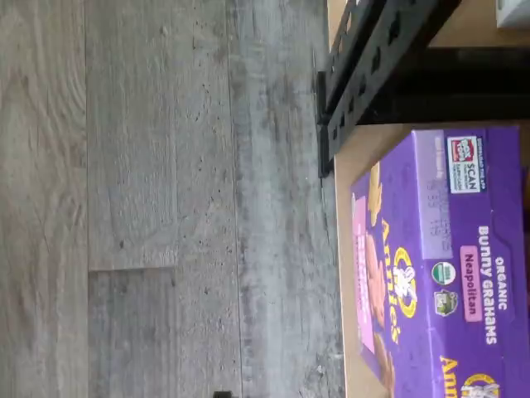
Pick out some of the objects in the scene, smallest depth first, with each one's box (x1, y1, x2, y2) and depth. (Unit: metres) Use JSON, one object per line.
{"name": "purple bunny grahams box", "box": [351, 127, 530, 398], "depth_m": 0.215}
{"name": "black metal shelf", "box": [317, 0, 530, 177], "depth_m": 0.256}

